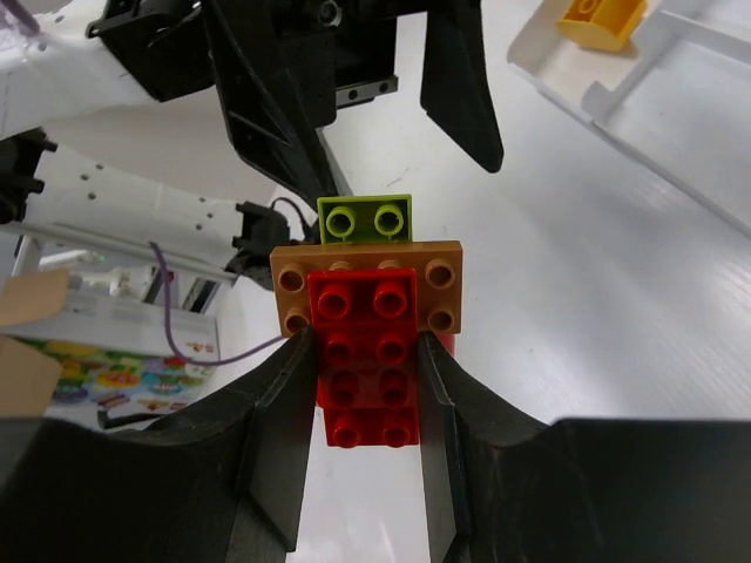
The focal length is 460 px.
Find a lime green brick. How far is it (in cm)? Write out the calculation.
Position in the image: (369, 217)
Endpoints: (364, 195), (365, 241)
Apparent size = √((365 - 364)² + (241 - 195)²) = 46 px
Real size ≈ 1.6 cm
Distance from the camera = focal length · real size / apparent size = 460 · 1.6 / 46 = 16.0 cm
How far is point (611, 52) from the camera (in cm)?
37.1
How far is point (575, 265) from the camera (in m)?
0.353
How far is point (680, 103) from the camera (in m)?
0.316
